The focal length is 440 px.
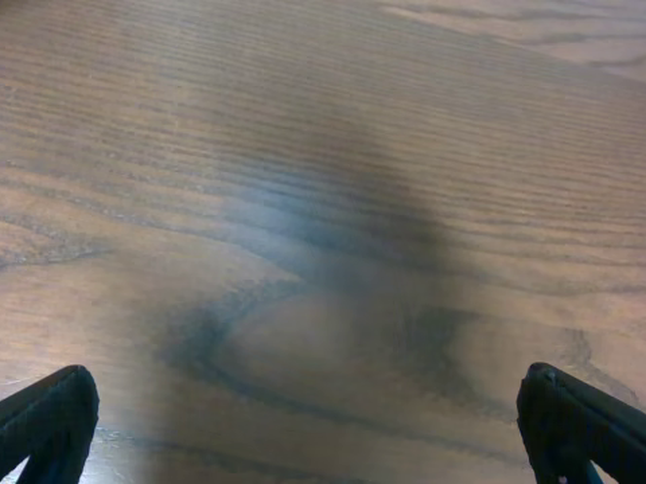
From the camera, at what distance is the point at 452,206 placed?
0.717 feet

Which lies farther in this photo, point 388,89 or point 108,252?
point 388,89

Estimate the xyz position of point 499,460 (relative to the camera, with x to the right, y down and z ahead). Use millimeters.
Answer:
(70, 87, 176)

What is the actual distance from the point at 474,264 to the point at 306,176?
89 mm

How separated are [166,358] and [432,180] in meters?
0.149

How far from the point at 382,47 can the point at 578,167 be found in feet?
0.422

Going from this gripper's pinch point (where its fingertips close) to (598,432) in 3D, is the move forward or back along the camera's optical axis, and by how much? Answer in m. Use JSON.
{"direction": "back", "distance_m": 0.023}

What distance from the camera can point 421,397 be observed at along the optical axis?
0.179m

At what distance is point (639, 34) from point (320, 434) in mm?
346

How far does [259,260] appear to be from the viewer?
0.604 feet

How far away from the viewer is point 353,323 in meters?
0.184

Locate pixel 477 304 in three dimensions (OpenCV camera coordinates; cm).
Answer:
(7.0, 2.8, 20.1)

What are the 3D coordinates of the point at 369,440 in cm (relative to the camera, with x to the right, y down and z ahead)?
(1.8, 7.6, 16.7)

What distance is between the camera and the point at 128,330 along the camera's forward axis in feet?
0.529

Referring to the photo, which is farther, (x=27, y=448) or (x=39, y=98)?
(x=39, y=98)

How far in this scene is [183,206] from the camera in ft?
0.607

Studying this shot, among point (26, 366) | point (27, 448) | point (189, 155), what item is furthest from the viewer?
point (189, 155)

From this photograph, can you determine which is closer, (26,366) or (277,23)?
(26,366)

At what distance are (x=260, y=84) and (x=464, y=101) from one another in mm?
115

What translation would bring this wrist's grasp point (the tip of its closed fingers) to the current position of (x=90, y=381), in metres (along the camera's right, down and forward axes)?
(-0.047, -0.003, 0.000)

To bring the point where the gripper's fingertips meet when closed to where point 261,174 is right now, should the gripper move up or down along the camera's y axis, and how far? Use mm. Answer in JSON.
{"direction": "up", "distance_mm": 66}

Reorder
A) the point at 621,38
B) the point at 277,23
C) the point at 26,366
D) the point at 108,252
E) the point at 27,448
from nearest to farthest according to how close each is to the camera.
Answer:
1. the point at 27,448
2. the point at 26,366
3. the point at 108,252
4. the point at 277,23
5. the point at 621,38

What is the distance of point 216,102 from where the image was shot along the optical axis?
0.686 feet

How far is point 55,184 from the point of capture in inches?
6.88

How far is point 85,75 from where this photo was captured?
19.8 centimetres

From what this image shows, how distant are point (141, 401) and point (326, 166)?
12.8cm

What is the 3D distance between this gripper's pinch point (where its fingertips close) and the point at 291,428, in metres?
0.076
